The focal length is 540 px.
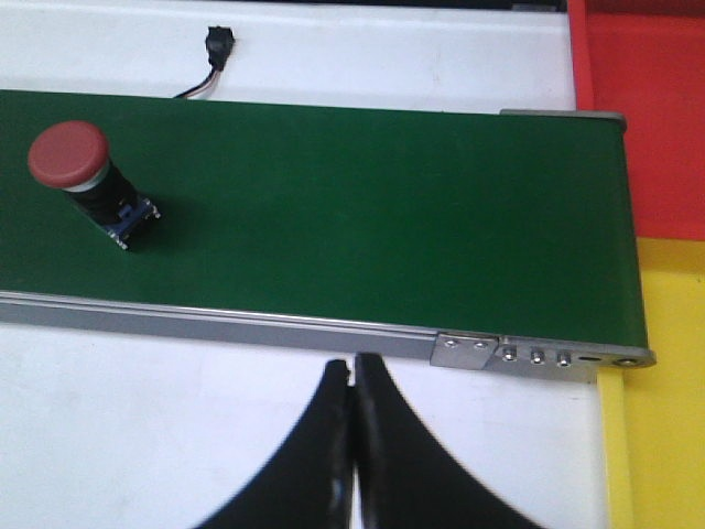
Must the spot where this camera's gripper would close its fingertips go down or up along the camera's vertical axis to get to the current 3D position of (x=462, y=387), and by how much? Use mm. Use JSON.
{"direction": "down", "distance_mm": 55}

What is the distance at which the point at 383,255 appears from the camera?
0.314m

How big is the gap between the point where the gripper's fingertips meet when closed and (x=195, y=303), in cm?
21.2

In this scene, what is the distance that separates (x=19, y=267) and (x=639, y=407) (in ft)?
1.250

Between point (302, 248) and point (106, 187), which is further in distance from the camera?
point (302, 248)

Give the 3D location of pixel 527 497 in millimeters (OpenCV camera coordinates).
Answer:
(103, 142, 317)

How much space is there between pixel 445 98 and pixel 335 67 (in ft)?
0.325

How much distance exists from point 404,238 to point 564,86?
22.8 cm

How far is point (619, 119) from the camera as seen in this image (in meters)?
0.343

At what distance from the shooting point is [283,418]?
34.7 centimetres

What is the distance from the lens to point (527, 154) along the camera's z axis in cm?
33.7

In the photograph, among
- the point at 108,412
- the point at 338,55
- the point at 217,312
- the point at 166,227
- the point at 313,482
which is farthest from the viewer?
the point at 338,55

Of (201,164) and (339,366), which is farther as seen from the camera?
(201,164)

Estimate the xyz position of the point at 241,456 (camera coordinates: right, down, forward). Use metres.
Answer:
(-0.066, 0.127, 0.338)

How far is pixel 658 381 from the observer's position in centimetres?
34.0

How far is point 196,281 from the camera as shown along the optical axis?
0.314 metres

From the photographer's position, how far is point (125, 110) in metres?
0.370

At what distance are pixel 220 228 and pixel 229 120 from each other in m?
0.080

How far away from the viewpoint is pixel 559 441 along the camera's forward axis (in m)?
0.329

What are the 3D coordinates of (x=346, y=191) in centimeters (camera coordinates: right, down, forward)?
(-0.2, -3.7, 33.4)

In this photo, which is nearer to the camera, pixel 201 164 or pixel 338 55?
pixel 201 164

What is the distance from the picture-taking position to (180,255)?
0.322 meters

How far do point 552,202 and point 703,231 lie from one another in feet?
0.357

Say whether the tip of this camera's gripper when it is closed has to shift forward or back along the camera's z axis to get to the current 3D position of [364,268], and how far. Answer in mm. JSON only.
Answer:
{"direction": "forward", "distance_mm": 195}

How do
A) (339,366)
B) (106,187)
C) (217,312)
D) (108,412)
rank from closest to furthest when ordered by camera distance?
(339,366) → (106,187) → (217,312) → (108,412)

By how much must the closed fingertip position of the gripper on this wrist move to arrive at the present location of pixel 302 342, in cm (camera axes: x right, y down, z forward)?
(-3.2, 2.5, 22.6)

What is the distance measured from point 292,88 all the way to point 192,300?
0.751 ft
